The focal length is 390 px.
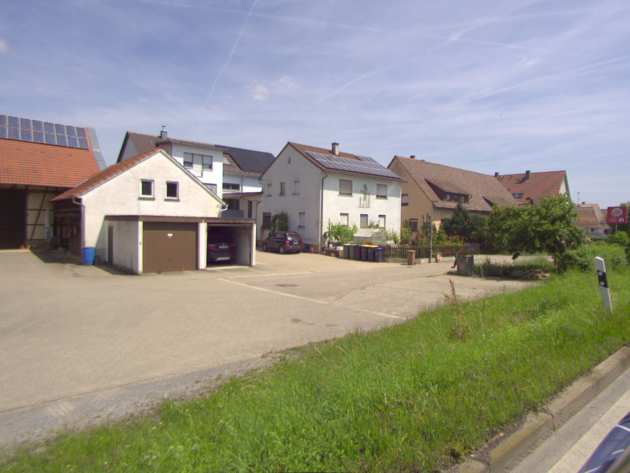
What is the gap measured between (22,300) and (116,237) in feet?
29.8

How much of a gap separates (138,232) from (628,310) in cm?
1662

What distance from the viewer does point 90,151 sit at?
33920 mm

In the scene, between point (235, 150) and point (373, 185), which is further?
point (235, 150)

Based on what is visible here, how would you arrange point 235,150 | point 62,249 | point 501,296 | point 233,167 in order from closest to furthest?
point 501,296 → point 62,249 → point 233,167 → point 235,150

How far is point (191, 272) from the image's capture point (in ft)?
58.6

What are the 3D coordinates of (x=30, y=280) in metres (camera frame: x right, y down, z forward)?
(-10.86, 1.63, 14.96)

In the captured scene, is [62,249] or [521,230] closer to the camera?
[521,230]

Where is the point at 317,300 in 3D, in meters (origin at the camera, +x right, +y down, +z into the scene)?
(0.07, 1.81, 11.63)

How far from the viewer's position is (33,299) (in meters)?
10.9

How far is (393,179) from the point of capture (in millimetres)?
37188

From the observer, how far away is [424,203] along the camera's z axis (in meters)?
43.1

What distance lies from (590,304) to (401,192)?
38902 millimetres

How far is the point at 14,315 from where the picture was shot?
29.1ft

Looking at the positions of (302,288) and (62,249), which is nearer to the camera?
(302,288)

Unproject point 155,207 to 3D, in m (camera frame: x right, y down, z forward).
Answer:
(-9.48, -1.65, 23.18)

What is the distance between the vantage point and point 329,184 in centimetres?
3218

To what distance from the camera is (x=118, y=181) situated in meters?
21.8

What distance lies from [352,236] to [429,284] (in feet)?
57.5

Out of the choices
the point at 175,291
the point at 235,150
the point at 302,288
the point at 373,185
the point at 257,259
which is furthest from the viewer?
the point at 235,150

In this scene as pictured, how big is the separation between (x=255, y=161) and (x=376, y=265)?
79.3 feet

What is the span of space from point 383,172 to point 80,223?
82.6ft

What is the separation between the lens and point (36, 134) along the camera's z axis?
3220 cm
